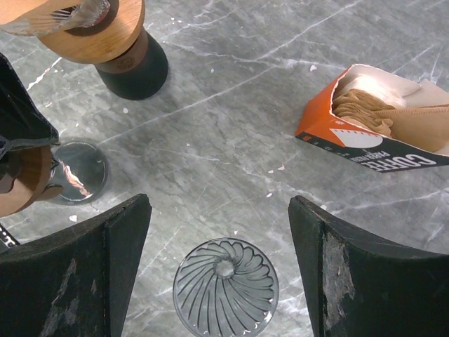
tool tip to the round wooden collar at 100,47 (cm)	18.2
